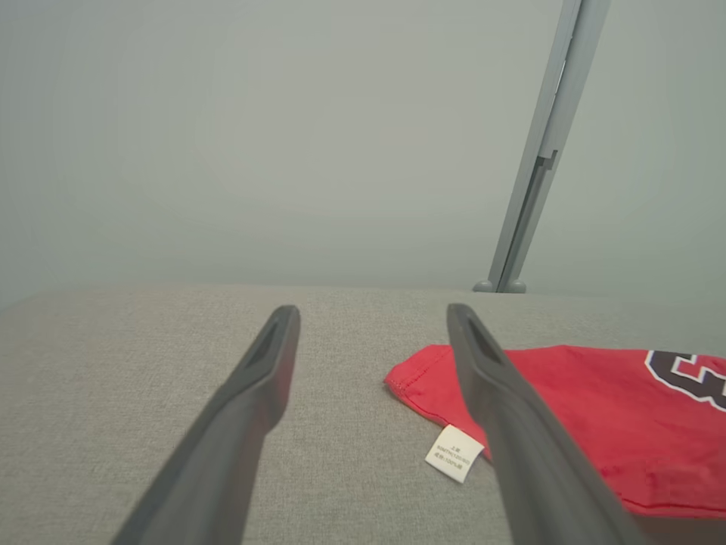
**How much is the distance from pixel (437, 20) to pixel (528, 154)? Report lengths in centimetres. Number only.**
26.4

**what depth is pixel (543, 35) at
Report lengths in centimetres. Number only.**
56.0

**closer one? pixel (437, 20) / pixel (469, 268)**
pixel (437, 20)

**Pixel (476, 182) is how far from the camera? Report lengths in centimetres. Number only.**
65.8

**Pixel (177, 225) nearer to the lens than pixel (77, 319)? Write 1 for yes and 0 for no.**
0

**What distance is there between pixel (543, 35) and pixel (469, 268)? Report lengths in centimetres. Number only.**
40.0

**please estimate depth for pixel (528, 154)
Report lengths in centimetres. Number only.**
64.6

